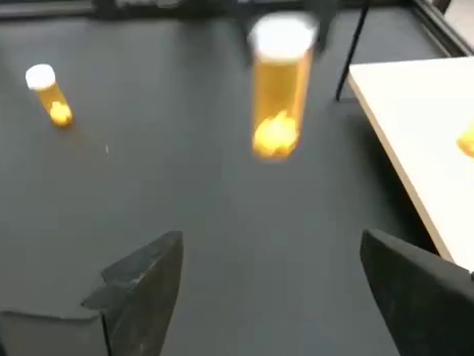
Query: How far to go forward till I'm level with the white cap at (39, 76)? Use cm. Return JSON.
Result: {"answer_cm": 26.0}
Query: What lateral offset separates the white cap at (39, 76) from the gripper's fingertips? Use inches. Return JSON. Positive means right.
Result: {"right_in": -8.6}
